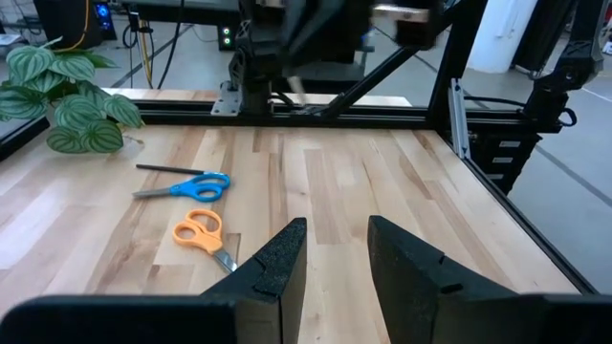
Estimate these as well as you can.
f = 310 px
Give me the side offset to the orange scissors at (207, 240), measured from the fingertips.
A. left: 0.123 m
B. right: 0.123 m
A. left: 0.123 m
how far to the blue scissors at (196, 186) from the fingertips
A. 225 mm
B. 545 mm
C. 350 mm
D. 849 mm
C. 350 mm
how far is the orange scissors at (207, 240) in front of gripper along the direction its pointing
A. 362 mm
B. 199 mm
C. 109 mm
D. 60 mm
B. 199 mm
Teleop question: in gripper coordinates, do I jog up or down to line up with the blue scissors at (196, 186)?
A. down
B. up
A. down
